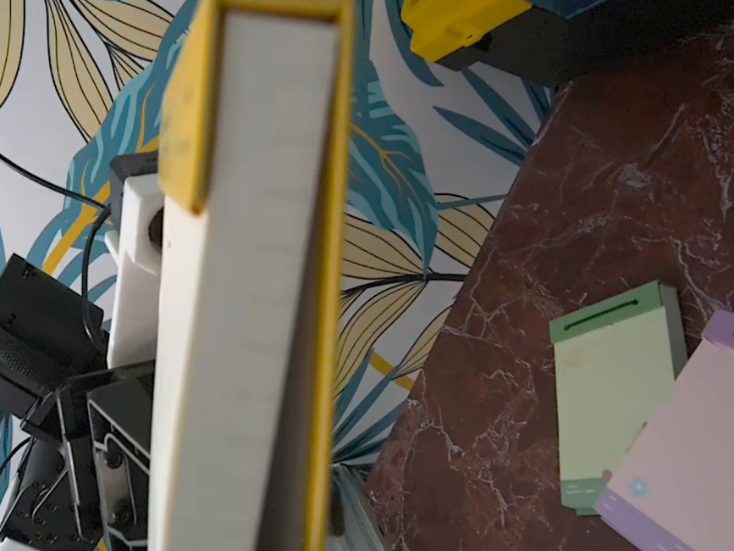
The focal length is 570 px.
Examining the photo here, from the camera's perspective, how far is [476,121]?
0.728 meters

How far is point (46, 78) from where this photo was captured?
536 mm

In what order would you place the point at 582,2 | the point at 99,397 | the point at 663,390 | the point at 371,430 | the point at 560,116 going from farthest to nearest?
the point at 371,430 → the point at 560,116 → the point at 582,2 → the point at 663,390 → the point at 99,397

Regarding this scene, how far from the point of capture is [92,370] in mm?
272

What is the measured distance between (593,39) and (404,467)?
16.89 inches

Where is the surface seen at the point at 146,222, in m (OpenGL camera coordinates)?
(-0.081, 0.019, -0.200)

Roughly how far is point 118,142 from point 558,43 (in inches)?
16.53

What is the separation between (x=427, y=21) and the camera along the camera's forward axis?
59.1cm

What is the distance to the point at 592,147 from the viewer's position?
62.0 centimetres

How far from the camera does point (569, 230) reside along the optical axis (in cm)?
60.8

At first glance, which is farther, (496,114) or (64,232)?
(496,114)

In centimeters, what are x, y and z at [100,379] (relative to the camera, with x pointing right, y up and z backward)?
(-12.1, -4.4, -24.0)

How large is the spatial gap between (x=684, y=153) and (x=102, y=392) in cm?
48.6

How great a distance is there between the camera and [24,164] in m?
0.548

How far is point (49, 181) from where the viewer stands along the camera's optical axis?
56.3 cm

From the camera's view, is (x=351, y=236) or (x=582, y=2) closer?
(x=582, y=2)

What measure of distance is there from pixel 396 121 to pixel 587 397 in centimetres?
33.6

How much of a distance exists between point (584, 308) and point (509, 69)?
24.2 centimetres

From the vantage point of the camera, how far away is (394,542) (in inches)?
26.49

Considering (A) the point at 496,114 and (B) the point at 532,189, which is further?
(A) the point at 496,114

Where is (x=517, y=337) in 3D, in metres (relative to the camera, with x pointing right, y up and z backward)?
(0.132, -0.057, -0.619)

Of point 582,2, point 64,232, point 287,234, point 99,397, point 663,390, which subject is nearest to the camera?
point 287,234

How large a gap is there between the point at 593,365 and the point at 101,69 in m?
0.515
